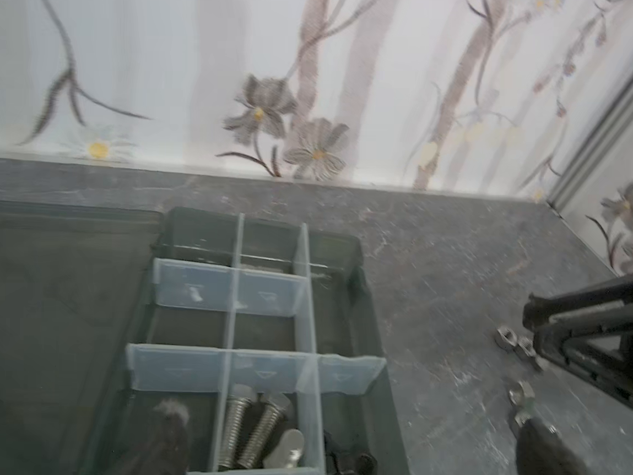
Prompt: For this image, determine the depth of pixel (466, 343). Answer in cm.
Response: Close to 40.8 centimetres.

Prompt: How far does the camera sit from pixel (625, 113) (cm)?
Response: It's about 65.0 centimetres away.

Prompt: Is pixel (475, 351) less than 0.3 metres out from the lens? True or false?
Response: false

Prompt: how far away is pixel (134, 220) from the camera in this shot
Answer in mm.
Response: Roughly 371 millimetres.

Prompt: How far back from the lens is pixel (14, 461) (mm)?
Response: Its depth is about 242 millimetres.

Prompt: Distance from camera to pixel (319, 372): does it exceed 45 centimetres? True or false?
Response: false

